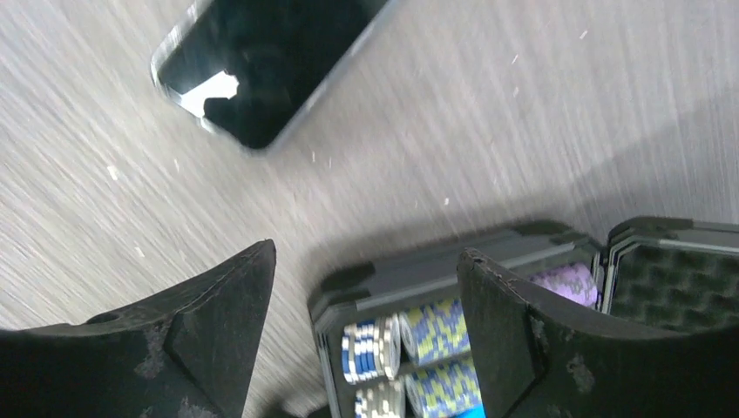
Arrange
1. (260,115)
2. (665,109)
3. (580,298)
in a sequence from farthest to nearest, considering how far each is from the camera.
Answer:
1. (665,109)
2. (580,298)
3. (260,115)

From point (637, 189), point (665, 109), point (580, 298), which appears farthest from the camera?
point (637, 189)

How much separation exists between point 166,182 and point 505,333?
0.203 metres

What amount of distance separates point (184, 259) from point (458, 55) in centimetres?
22.0

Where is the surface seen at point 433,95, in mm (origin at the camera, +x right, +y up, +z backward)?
(41, 76, -249)

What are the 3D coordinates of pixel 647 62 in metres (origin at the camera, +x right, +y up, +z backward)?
(0.216, 0.116, -0.291)

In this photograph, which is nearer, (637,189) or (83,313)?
(83,313)

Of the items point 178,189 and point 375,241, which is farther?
point 375,241

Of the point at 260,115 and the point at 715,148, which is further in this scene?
the point at 715,148

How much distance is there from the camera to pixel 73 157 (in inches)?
7.92

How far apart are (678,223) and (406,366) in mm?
218

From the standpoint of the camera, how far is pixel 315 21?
0.675 ft

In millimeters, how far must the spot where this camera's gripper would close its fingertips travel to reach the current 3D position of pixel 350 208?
111

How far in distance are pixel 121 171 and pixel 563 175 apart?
31.0 centimetres

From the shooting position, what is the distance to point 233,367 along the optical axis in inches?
4.23

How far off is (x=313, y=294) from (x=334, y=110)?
0.118 meters

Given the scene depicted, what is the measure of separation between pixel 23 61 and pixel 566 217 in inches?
14.58

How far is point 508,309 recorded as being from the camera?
9.4 centimetres

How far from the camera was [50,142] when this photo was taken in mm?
196

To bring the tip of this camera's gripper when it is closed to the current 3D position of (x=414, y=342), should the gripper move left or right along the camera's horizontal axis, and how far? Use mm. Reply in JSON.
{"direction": "right", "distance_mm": 30}

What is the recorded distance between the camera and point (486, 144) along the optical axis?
0.273 meters

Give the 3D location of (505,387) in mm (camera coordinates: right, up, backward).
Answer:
(34, -46, -96)

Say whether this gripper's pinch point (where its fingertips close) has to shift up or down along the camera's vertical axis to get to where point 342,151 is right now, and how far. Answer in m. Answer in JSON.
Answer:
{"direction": "up", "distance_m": 0.055}

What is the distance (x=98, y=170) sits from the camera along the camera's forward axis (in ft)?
0.678

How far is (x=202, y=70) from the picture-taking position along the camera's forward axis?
0.652 feet

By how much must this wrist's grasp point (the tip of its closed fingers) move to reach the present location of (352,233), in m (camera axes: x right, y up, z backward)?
(-0.010, 0.000, -0.115)

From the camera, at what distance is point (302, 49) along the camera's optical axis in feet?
0.684
